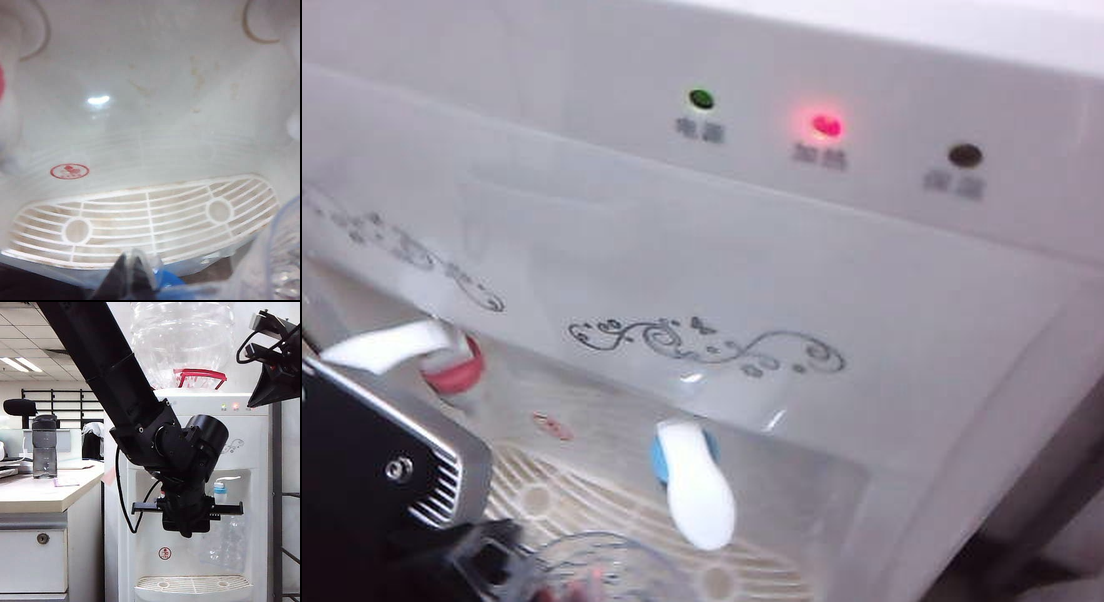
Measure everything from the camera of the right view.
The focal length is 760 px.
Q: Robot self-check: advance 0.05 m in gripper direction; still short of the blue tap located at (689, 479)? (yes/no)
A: Yes.
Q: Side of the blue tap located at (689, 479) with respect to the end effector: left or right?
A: The blue tap located at (689, 479)? right.
